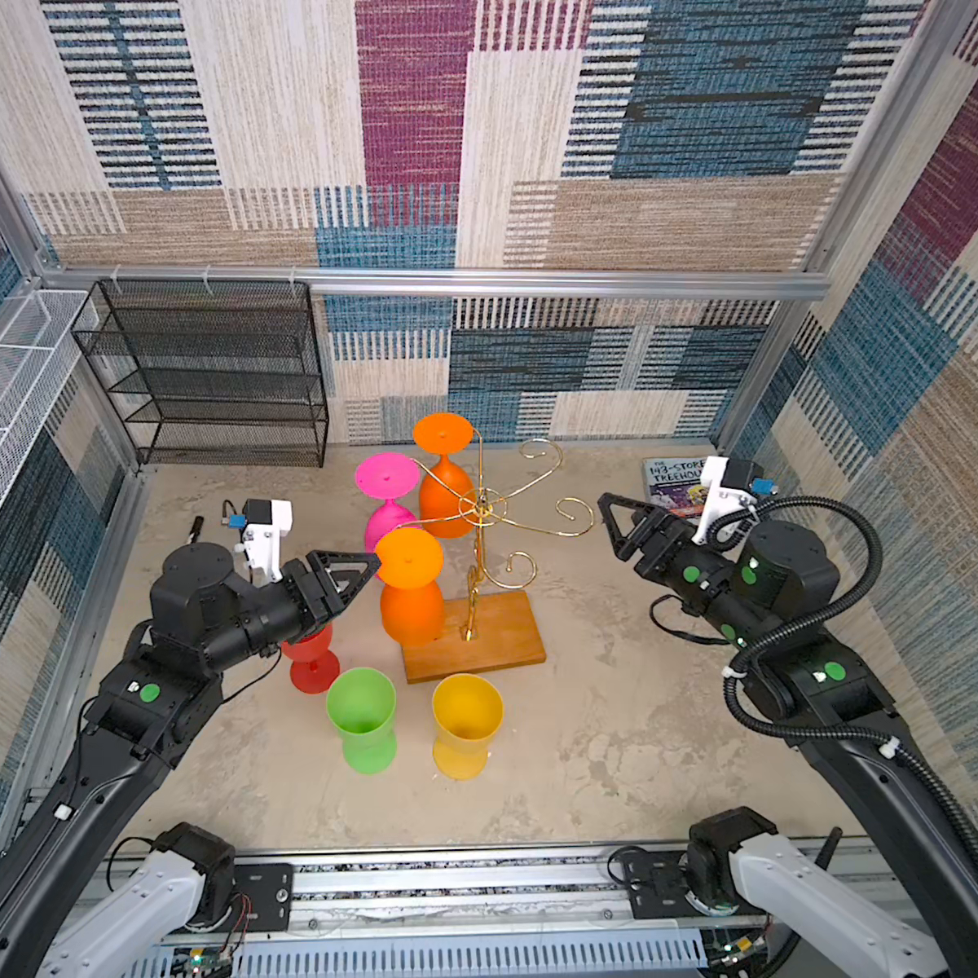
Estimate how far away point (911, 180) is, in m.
0.80
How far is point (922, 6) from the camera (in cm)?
73.5
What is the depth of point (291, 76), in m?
0.76
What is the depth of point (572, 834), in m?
0.80
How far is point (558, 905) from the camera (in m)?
0.75
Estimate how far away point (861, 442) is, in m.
0.90
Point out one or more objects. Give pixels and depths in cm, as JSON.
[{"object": "yellow plastic wine glass", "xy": [468, 708], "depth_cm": 79.2}, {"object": "green plastic wine glass", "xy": [362, 702], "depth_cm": 79.3}, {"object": "black wire shelf", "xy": [200, 373], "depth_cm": 112.5}, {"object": "aluminium base rail", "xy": [534, 914], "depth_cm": 74.1}]
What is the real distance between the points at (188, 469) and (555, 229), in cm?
79.1
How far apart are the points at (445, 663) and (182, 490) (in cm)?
59.8
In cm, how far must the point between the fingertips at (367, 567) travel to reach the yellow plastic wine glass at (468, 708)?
25.9
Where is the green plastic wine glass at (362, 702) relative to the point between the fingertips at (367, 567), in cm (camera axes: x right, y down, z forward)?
-1.5, 18.5, 12.4
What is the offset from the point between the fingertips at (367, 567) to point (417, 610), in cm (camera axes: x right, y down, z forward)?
5.5, 5.8, 7.1
